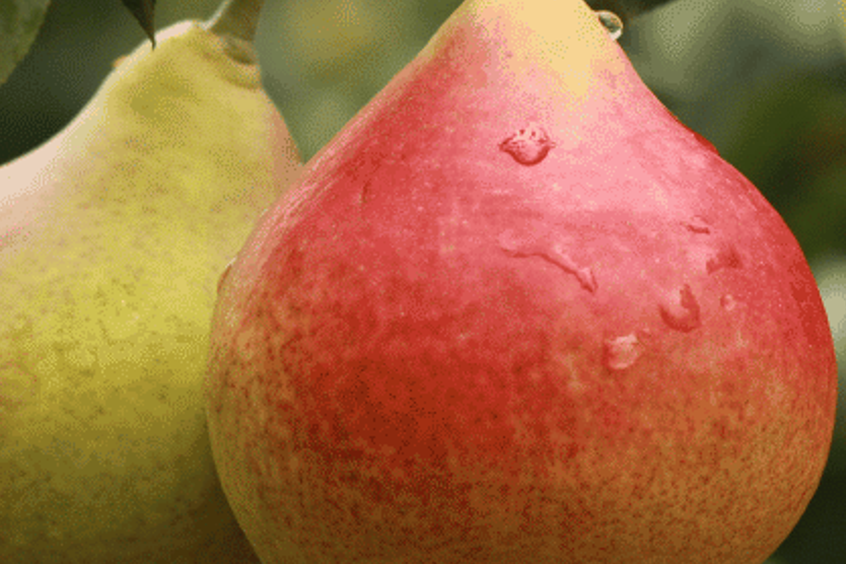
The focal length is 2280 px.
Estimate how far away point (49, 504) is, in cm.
24.4
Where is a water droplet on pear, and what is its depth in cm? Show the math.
Position in the image: (548, 254)
Edge pixels: (500, 234), (595, 280)
Apparent span = sqrt((595 - 500)^2 + (280 - 234)^2) = 106 px
Actual span ≈ 1.0 cm
Distance = focal length * actual span / apparent span = 2280 * 1.0 / 106 = 21.5 cm
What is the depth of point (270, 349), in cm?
22.6
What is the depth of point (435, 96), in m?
0.237
